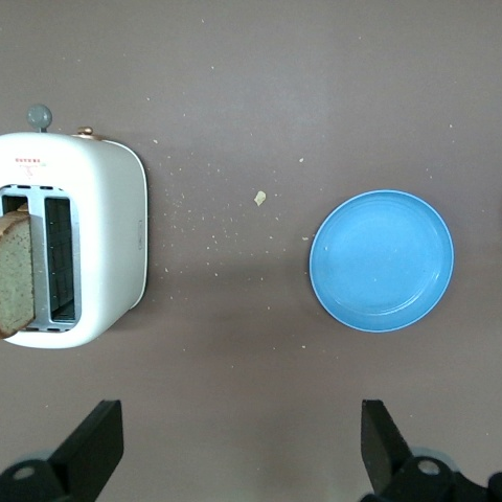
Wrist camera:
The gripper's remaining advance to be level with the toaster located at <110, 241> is 26.5cm.
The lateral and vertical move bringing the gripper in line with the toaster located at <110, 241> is 15.6cm left and 5.4cm up.
